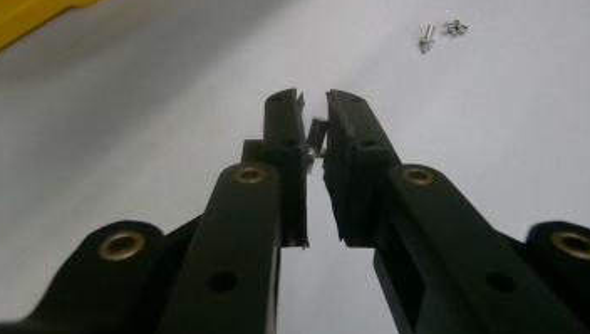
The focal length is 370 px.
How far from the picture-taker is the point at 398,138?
22.1cm

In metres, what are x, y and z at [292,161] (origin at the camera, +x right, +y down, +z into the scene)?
(-0.001, -0.001, 0.089)

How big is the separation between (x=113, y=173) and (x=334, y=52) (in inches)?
5.78

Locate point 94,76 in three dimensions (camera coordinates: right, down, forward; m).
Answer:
(-0.111, -0.050, 0.197)

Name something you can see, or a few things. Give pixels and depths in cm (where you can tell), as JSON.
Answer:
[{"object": "organiser", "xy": [27, 0], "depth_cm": 17.7}, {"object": "small metal screw", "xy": [317, 135]}]

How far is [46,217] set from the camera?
17.5cm

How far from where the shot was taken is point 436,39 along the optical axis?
24.5 centimetres

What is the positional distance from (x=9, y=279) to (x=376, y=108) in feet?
0.687

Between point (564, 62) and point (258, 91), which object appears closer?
point (258, 91)

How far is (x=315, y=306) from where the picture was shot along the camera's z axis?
188 mm

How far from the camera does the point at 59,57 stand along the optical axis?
0.643 ft

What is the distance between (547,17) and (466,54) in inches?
3.22

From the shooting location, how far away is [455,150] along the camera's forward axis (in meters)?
0.226

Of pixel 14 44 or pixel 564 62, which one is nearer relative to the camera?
pixel 14 44

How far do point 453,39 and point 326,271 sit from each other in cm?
17.8

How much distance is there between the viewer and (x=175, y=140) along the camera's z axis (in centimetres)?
19.7

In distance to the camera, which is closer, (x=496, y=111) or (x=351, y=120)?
(x=351, y=120)

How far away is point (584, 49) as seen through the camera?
0.875 feet
